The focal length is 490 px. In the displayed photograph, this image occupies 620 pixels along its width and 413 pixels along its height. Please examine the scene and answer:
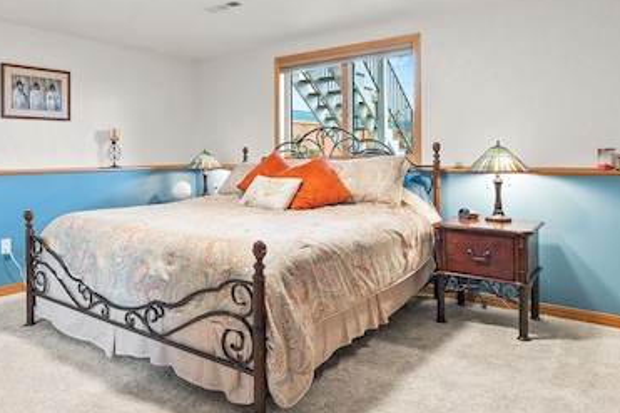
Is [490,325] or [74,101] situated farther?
[74,101]

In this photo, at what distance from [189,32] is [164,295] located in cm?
285

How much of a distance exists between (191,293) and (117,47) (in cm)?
341

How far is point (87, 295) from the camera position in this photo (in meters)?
2.74

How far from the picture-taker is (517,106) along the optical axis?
12.2ft

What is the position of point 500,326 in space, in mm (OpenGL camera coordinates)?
(1191, -745, -3357)

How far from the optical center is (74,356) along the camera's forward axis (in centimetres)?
265

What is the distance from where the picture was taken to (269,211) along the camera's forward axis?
3.36 meters

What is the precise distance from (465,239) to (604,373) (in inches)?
37.9

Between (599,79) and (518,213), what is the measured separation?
1040mm

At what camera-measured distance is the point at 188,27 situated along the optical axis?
413cm

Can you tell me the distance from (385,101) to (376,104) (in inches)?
4.0

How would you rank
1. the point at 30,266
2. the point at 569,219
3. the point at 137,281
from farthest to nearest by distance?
1. the point at 569,219
2. the point at 30,266
3. the point at 137,281

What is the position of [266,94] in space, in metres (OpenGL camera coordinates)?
(-0.46, 1.16, -4.90)

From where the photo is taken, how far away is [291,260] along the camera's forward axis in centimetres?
220

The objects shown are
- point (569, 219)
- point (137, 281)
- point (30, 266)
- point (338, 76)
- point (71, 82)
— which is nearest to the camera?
point (137, 281)

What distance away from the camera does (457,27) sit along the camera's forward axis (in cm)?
386

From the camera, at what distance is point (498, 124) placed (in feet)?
12.4

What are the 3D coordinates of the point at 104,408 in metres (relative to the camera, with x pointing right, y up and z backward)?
(-0.91, -0.88, -2.15)

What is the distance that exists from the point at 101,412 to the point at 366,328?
1.42 meters

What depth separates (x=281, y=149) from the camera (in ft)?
16.0

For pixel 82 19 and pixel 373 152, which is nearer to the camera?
pixel 82 19

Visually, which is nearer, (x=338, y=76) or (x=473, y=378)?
(x=473, y=378)
